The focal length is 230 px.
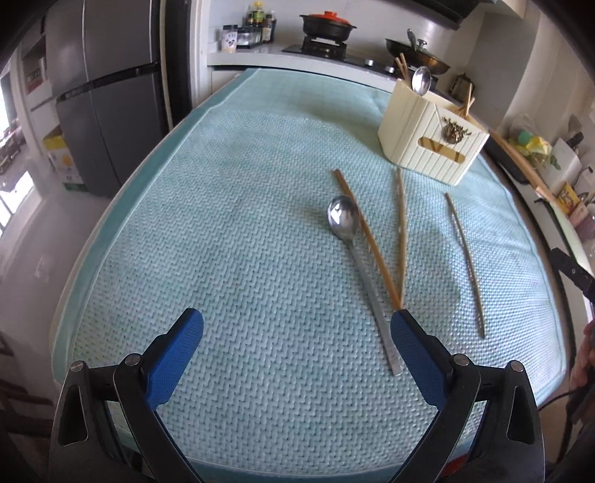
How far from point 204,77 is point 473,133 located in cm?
81.6

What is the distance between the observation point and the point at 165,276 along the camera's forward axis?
176 millimetres

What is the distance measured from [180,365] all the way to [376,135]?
0.46 metres

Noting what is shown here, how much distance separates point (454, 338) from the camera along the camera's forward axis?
0.571ft

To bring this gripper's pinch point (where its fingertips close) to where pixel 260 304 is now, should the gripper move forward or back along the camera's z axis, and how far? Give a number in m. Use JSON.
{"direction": "forward", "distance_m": 0.048}

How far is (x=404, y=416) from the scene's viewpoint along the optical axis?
0.13m

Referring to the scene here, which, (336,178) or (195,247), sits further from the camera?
(336,178)

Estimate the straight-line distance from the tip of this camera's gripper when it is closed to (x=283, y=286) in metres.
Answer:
0.06

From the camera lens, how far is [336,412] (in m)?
0.14

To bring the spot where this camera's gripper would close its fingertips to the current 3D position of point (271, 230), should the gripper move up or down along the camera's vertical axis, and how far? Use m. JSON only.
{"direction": "up", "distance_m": 0.050}

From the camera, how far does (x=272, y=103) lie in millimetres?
410

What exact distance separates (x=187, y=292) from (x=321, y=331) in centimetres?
11.3

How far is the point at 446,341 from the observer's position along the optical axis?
172 millimetres

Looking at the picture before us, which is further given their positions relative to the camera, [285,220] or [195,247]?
[285,220]

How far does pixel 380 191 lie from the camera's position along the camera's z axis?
0.943ft

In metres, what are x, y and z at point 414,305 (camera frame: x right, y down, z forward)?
(0.113, 0.057, 0.194)

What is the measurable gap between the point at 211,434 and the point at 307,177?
285 millimetres

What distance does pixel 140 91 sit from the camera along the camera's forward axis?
0.59m

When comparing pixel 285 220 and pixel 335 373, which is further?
pixel 285 220

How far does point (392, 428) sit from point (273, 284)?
0.16m

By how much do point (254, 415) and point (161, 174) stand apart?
0.930 feet

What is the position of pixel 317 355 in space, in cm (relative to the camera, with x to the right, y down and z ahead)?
(1.6, 8.2, 16.0)

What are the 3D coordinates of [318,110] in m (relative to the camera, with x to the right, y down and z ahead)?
(0.047, -0.279, 0.414)

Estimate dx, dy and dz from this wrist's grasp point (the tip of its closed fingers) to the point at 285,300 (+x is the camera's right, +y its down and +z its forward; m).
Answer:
(-0.008, 0.009, 0.053)

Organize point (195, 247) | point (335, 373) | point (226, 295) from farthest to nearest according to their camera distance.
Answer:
1. point (195, 247)
2. point (226, 295)
3. point (335, 373)

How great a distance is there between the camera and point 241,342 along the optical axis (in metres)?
0.16

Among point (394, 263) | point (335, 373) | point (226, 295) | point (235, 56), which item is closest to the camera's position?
point (335, 373)
